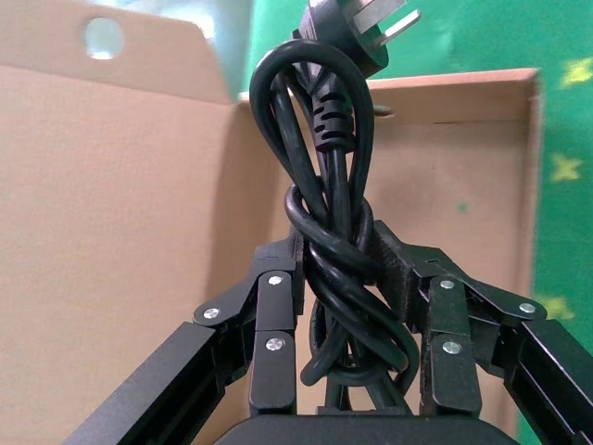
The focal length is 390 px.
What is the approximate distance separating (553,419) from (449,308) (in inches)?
1.26

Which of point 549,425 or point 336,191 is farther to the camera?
point 336,191

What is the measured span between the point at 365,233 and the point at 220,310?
0.063 meters

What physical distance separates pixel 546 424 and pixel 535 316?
25 millimetres

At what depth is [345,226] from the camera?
140 millimetres

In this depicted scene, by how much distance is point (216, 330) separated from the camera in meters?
0.102

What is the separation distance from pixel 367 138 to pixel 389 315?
0.202ft

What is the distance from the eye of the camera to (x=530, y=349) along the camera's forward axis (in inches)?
3.88

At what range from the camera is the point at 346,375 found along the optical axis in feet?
0.459

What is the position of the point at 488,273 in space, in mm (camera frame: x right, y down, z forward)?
(128, 34, 260)

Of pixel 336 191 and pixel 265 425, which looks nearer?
pixel 265 425

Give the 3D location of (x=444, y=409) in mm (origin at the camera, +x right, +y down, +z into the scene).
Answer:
(29, 37, 78)

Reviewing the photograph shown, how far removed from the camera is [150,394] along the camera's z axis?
3.25 inches

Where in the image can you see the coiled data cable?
(331, 185)

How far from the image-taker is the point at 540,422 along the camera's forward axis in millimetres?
96

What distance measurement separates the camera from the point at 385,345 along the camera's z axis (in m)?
0.132

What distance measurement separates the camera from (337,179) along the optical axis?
14.0cm
